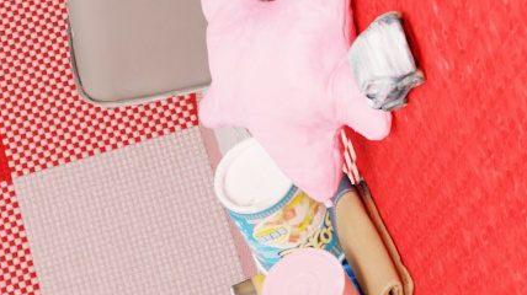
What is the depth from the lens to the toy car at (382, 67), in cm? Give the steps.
Edge pixels: (370, 23), (402, 107)
Actual size across the line of sight ≈ 5.1 cm
Apparent size = √((402 - 370)² + (107 - 23)²) = 90 px
Focal length ≈ 1130 px
Depth = focal length · actual size / apparent size = 1130 · 5.1 / 90 = 64.0 cm
